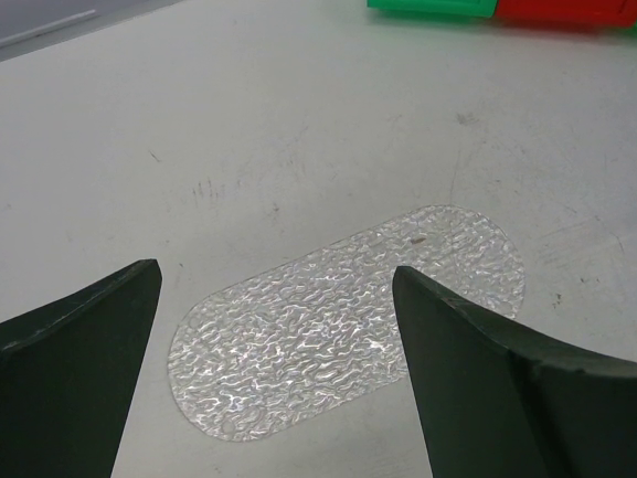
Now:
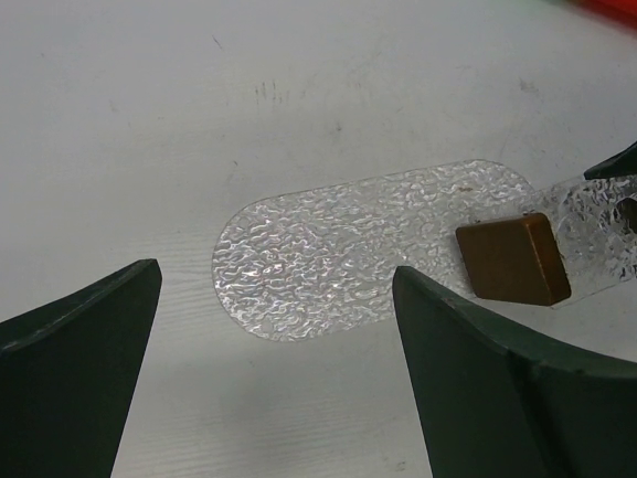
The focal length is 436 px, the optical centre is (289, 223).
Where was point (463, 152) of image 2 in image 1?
[408, 203]
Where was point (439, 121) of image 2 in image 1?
[378, 177]
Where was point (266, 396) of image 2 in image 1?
out of view
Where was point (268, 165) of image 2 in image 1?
[212, 260]
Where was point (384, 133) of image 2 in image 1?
[322, 202]
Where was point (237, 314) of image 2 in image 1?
[197, 418]
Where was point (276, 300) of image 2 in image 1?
[234, 397]
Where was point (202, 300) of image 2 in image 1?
[161, 410]
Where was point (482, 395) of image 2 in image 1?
on the gripper
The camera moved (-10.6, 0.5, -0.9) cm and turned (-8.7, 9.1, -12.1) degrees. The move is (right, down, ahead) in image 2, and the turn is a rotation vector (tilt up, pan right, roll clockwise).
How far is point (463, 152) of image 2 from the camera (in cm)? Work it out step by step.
Same point in image 1: (408, 203)
Lens distortion: small
Without the rotation = (408, 203) rotated by (8.7, -9.1, 12.1) degrees = (346, 156)
Disparity in x = 346 − 463 = -117 px
Pixels from centre = 346 − 289 = 57 px
Depth = (focal length × move right − pixels from centre × move ahead) ÷ disparity = (436 × (-10.6) − 57 × (-0.9)) ÷ (-117) = (-4621.6 − (-51.3)) ÷ (-117) = -4570.3 ÷ (-117) = 39.1 cm
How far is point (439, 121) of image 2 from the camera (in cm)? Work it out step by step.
Same point in image 1: (378, 177)
Lens distortion: small
Without the rotation = (378, 177) rotated by (8.7, -9.1, 12.1) degrees = (324, 123)
Disparity in x = 324 − 439 = -115 px
Pixels from centre = 324 − 289 = 35 px
Depth = (focal length × move right − pixels from centre × move ahead) ÷ disparity = (436 × (-10.6) − 35 × (-0.9)) ÷ (-115) = (-4621.6 − (-31.5)) ÷ (-115) = -4590.1 ÷ (-115) = 39.9 cm
